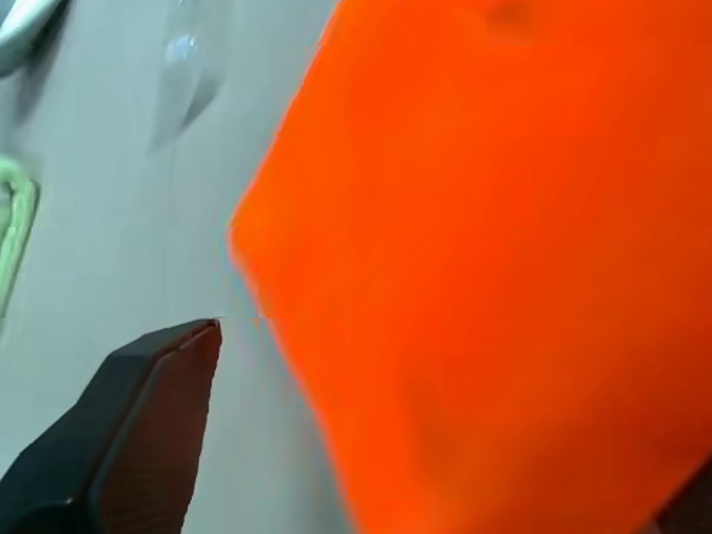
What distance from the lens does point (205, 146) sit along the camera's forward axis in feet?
0.689

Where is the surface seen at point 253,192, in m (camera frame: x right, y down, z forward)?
(-0.030, -0.022, 0.169)

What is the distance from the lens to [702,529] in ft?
0.225

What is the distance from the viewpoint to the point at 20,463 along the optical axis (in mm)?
60

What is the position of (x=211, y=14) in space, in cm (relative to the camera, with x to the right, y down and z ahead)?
(-5.9, -10.2, 23.1)

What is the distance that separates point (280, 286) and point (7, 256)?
28.8 cm

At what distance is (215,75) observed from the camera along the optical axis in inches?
8.57

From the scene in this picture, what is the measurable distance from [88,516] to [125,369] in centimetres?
2.2

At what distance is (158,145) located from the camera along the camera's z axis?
237 mm

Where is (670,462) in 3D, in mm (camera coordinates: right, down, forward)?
(42, 26, 73)

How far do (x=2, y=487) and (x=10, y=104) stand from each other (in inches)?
17.79

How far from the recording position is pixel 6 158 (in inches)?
14.14

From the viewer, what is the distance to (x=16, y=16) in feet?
1.288

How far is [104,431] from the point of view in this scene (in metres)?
0.062

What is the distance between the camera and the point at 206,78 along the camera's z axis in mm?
222
